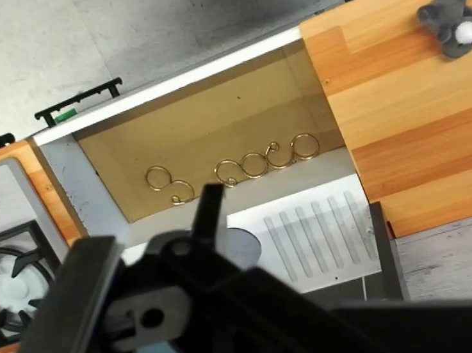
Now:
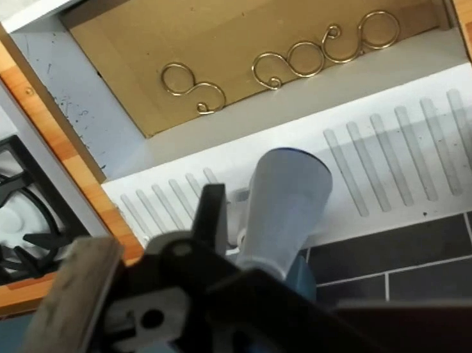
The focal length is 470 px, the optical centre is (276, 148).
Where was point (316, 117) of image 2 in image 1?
[259, 208]
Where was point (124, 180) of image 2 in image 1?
hidden
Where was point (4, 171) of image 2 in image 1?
[21, 248]
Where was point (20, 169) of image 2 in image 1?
[34, 246]
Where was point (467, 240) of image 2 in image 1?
[362, 294]
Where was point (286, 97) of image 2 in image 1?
[238, 192]
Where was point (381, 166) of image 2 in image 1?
[304, 243]
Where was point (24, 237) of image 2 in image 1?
[28, 302]
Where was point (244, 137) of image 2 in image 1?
hidden
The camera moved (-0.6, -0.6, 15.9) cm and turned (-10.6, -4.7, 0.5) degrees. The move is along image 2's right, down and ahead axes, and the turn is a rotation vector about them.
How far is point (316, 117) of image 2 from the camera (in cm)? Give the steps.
In image 1: (259, 208)
Lens distortion: small
Without the rotation = (259, 208) rotated by (10.6, 4.7, -0.5) degrees = (298, 121)
Parallax in x = 298 - 316 = -18 px
Pixels from centre = 298 - 276 = 22 px
Depth = (focal length * move right - pixels from centre * move ahead) / parallax = (470 * (-0.6) - 22 * 15.9) / (-18) = (-282 - 349.8) / (-18) = -631.8 / (-18) = 35.1 cm
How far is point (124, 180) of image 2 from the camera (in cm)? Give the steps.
In image 1: hidden, so can't triangulate
Estimated depth ≈ 43.0 cm
